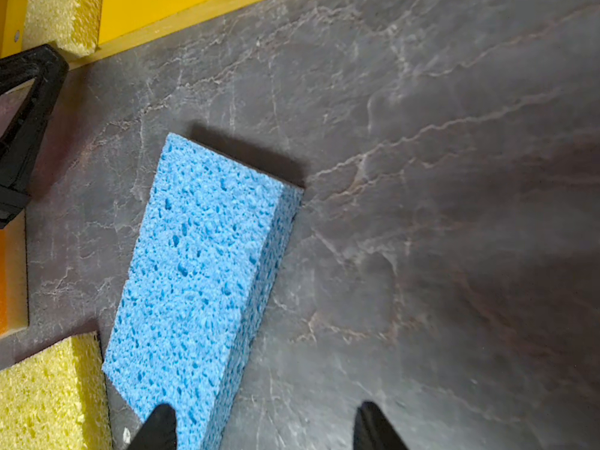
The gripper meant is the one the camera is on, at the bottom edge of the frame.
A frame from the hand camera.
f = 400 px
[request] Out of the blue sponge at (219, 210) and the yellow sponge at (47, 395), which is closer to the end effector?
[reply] Between the blue sponge at (219, 210) and the yellow sponge at (47, 395), the end effector is closest to the blue sponge.
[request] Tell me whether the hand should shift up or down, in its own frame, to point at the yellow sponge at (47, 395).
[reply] For pointing at the yellow sponge at (47, 395), the required vertical shift in the gripper's frame is down.
